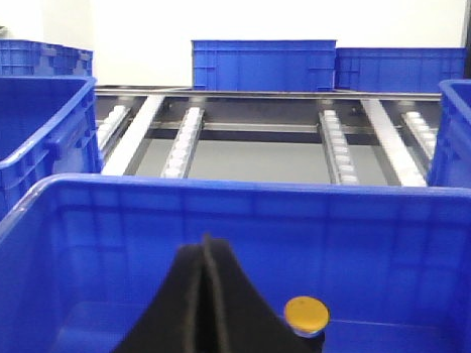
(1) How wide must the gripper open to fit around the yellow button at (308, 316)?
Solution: About 3.8 centimeters.
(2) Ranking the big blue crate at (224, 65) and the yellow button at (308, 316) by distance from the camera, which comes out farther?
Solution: The big blue crate.
